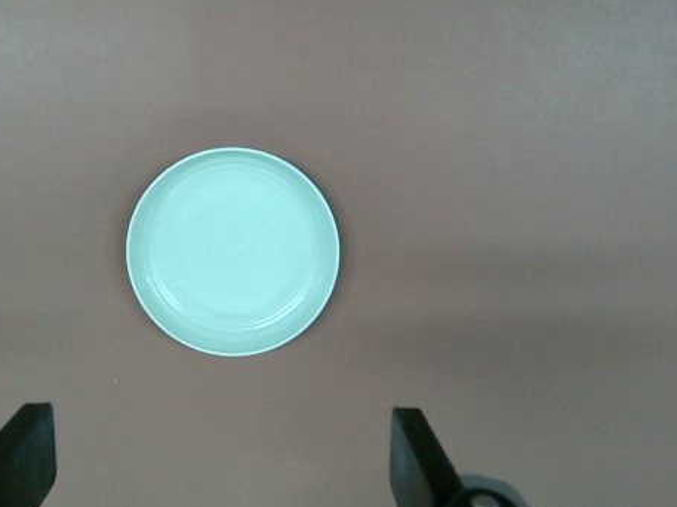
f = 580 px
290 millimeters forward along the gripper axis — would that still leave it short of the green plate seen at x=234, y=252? yes
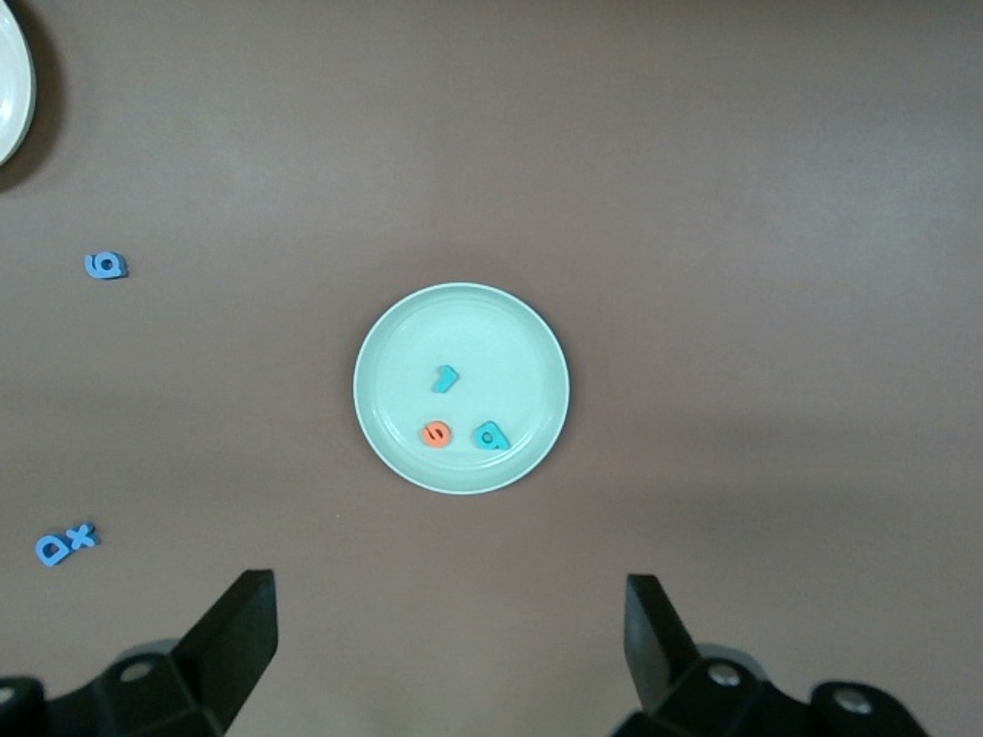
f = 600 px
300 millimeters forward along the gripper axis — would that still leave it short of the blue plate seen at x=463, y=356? yes
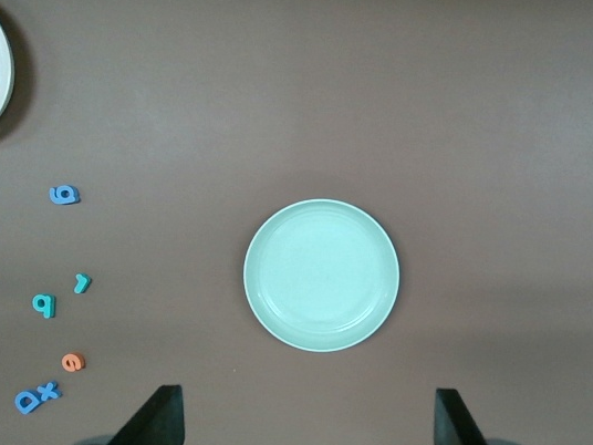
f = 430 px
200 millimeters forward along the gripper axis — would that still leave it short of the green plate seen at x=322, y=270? yes
